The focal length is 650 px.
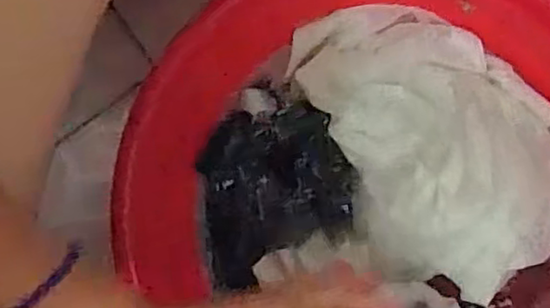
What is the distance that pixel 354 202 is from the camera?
58.0 centimetres

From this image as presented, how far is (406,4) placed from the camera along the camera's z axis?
571 millimetres

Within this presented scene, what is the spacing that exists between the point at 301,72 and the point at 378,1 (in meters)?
0.094

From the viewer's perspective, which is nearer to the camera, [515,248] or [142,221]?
[515,248]

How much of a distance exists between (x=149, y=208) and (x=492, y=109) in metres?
0.301

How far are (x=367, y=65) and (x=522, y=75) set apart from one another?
140 mm

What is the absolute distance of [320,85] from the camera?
58.4 centimetres

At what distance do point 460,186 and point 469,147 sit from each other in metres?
0.033

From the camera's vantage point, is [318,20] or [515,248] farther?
[318,20]

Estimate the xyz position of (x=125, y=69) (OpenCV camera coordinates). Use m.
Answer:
(-0.151, -0.088, 0.699)

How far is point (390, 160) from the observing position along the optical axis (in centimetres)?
56.5

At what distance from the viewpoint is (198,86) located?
562mm

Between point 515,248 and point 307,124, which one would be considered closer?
point 515,248

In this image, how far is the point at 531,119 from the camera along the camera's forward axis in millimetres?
546

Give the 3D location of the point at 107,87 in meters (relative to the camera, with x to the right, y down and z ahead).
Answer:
(-0.168, -0.070, 0.697)

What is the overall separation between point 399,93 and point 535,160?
0.427 feet

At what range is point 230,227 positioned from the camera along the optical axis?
595mm

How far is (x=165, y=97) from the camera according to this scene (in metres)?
0.561

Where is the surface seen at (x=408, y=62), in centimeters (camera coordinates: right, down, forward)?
(11.6, -7.9, 55.6)

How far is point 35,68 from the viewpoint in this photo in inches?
15.18

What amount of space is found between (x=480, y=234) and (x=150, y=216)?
27.9 centimetres
